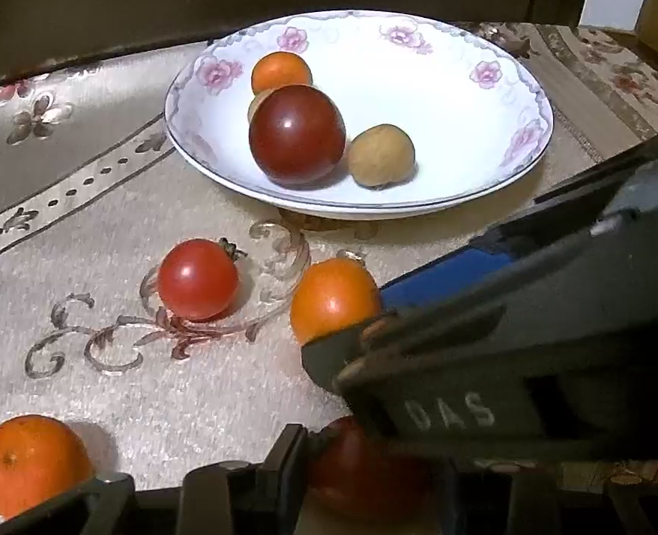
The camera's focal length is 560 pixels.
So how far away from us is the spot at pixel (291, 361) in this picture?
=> 18.8 cm
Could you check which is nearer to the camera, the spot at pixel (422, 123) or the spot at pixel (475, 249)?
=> the spot at pixel (475, 249)
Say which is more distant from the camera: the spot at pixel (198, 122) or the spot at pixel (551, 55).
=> the spot at pixel (551, 55)
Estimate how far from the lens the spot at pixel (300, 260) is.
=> 22.0 cm
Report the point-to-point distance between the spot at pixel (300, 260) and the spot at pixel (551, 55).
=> 25.5 cm
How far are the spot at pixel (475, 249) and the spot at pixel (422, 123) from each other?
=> 13.1 cm
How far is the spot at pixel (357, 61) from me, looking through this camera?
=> 30.4 cm
